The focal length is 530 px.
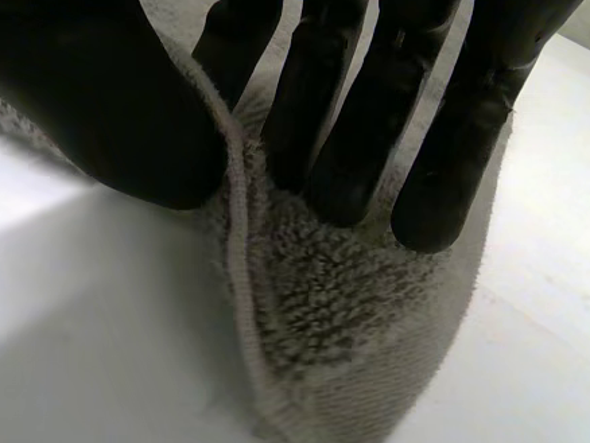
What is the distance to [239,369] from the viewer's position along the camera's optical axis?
4.12 inches

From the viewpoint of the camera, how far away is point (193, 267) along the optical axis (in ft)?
0.391

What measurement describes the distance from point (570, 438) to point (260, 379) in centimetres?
7.5

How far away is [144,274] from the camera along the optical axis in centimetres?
11.4

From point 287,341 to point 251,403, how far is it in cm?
1.6

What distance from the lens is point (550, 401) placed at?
13.0cm

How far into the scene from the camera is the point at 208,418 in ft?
0.311

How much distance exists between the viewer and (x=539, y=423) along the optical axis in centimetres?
12.4

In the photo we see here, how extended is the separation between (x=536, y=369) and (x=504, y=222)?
6.9 centimetres

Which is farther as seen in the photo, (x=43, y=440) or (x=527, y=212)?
(x=527, y=212)

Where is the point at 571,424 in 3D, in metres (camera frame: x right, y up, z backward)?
(0.065, -0.048, -0.127)

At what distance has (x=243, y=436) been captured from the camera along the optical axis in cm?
9.4

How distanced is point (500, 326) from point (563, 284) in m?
0.044

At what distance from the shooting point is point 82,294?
0.105 meters

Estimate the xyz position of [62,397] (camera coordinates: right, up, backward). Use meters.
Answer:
(-0.040, -0.030, -0.088)

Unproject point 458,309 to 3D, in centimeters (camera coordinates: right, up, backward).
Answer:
(4.4, -2.3, -14.4)

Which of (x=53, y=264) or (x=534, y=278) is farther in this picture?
(x=534, y=278)

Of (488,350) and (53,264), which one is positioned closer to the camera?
(53,264)

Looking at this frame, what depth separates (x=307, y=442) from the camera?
0.098m

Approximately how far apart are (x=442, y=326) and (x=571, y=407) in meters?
0.036

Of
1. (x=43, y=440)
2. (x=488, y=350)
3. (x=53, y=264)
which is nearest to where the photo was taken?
(x=43, y=440)

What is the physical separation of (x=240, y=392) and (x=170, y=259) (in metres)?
0.035

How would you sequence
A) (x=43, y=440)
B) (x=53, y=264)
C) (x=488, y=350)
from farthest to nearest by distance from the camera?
(x=488, y=350)
(x=53, y=264)
(x=43, y=440)
